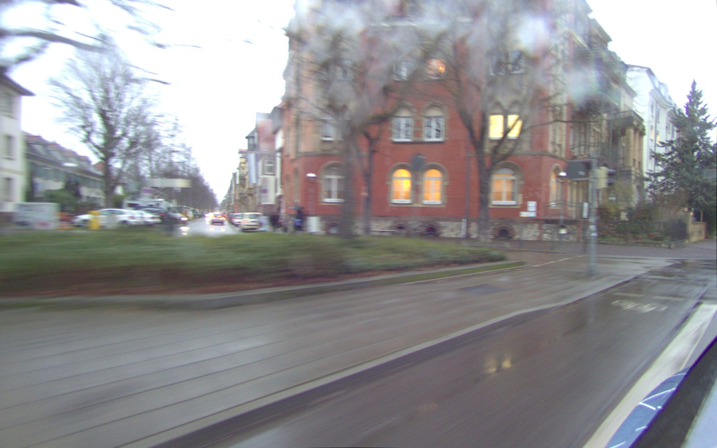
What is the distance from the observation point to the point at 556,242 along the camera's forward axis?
58.2 feet

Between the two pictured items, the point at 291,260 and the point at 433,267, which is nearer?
the point at 291,260

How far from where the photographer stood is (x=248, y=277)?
6.08 m

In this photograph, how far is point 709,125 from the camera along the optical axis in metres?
30.1

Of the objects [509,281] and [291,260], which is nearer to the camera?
[291,260]

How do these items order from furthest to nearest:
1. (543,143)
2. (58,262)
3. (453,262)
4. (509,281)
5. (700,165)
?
(700,165)
(543,143)
(453,262)
(509,281)
(58,262)

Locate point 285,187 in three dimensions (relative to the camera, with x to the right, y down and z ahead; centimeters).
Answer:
(-588, -271, 3199)

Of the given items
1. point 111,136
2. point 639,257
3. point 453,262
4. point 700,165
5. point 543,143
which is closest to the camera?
point 453,262

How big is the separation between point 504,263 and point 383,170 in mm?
14754

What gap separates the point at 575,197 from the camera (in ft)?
86.7

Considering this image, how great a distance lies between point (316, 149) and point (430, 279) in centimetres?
1786

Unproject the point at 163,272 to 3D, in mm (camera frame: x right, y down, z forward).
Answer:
(-2884, 767, 5605)

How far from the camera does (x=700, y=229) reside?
26310mm

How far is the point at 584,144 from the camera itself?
90.6ft

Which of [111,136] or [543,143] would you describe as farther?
[111,136]

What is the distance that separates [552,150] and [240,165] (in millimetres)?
65237

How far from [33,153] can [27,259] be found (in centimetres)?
4629

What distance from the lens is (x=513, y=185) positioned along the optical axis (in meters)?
23.7

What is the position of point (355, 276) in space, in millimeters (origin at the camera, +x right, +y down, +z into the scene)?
(31, 1074, 7278)

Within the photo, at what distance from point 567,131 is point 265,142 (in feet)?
121

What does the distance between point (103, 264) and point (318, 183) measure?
64.3 ft

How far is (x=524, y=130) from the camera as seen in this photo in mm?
22704

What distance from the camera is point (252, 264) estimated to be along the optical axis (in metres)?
5.94
